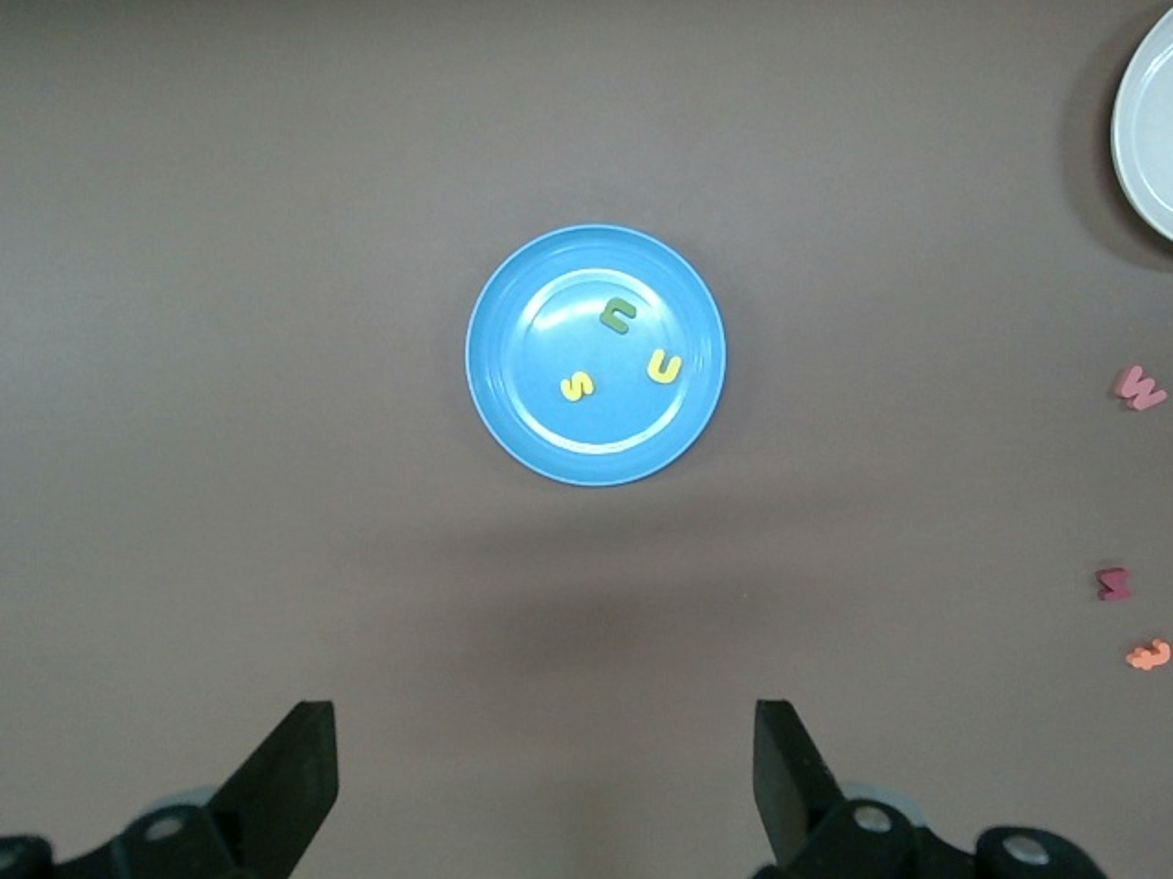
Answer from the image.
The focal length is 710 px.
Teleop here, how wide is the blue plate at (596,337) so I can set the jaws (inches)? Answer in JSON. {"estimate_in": 7.8}
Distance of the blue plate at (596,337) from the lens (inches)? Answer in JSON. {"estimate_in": 21.8}
